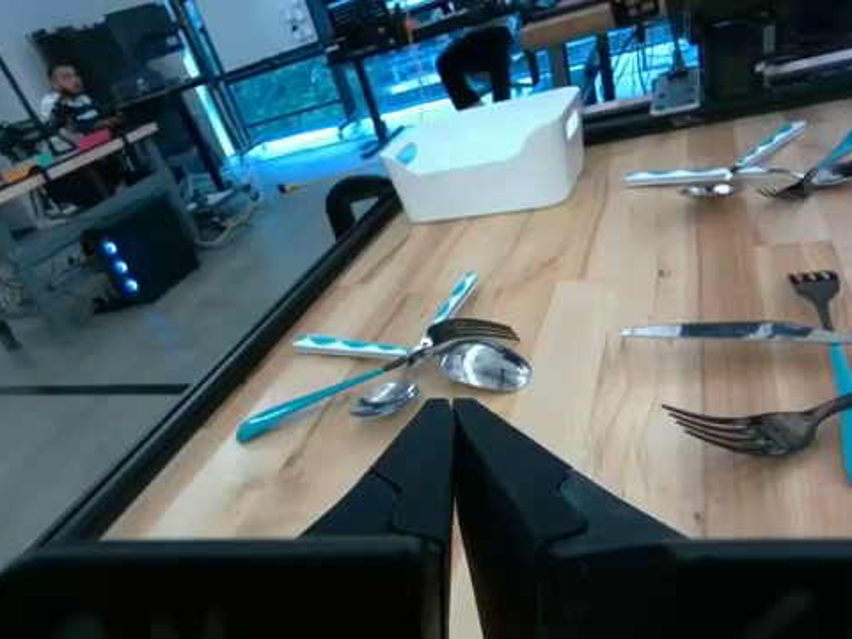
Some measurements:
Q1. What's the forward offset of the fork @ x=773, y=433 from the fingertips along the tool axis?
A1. Roughly 12.7 centimetres

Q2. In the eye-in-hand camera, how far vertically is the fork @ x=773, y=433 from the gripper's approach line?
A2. 7.7 centimetres down

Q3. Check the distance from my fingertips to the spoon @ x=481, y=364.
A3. Roughly 25.9 centimetres

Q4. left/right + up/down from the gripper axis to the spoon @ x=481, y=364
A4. 4.2 centimetres right; 9.3 centimetres down

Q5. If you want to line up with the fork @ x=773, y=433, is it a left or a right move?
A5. Right

